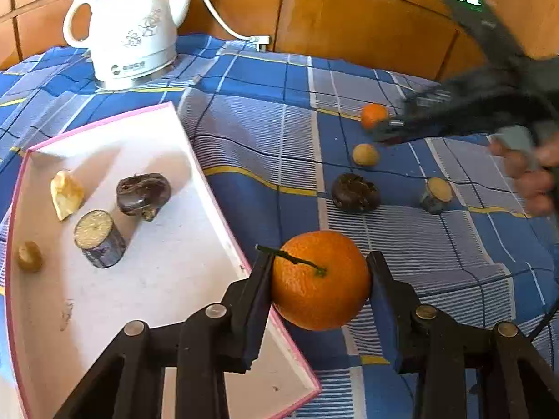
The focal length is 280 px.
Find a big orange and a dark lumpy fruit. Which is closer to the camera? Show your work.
Big orange: at (320, 280), depth ≈ 9.2 cm
Dark lumpy fruit: at (356, 191), depth ≈ 24.1 cm
Comparison: 9.2 < 24.1
Answer: big orange
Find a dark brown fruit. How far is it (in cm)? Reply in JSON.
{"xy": [143, 191], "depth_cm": 17.6}
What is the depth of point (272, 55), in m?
0.485
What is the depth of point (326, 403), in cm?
13.1
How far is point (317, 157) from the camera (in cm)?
30.2
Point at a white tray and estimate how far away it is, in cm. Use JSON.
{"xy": [163, 300], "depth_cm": 15.5}
